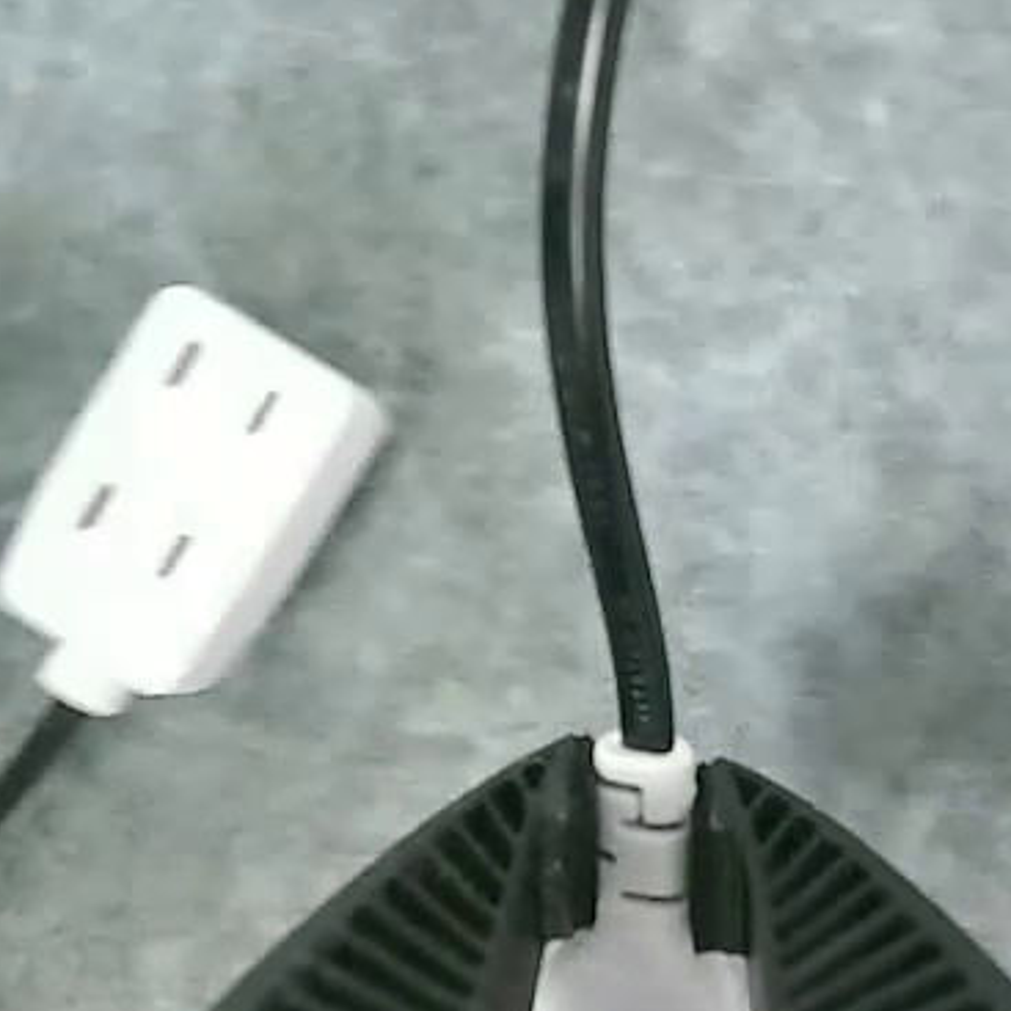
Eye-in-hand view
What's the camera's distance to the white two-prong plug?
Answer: 13.7 centimetres
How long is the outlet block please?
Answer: 5.9 centimetres
